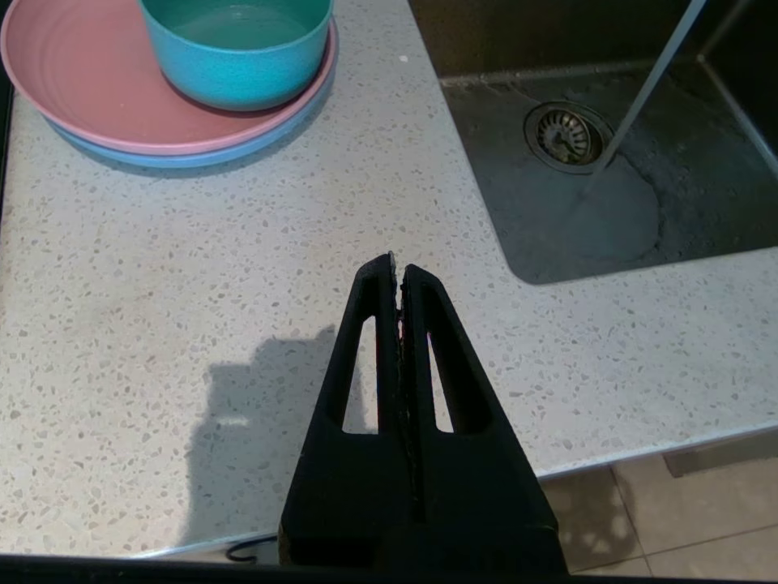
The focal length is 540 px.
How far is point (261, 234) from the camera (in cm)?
31.6
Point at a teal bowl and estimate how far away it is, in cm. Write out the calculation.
Pixel: (245, 70)
Opposite edges: (156, 55), (322, 55)
Apparent span = 322 - 156 = 166 px
True span ~ 9.6 cm
Distance from the camera = focal length * true span / apparent span = 540 * 9.6 / 166 = 31.2 cm
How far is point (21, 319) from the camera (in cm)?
28.2
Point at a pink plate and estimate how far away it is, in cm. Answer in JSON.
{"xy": [79, 62], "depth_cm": 34.0}
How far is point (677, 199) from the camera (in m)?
0.595
